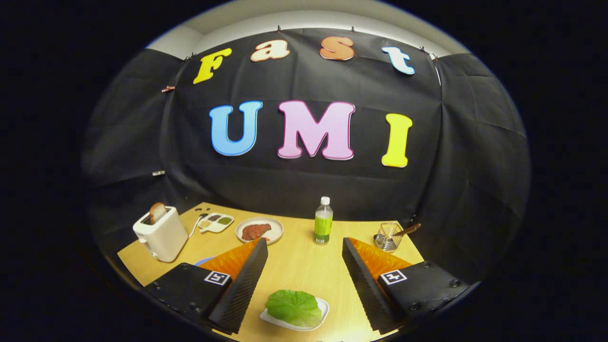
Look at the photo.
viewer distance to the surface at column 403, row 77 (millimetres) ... 533
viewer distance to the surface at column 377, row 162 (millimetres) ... 680
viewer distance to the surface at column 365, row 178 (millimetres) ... 708
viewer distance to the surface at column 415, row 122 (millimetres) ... 605
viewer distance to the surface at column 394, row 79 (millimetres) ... 545
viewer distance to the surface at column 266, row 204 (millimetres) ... 803
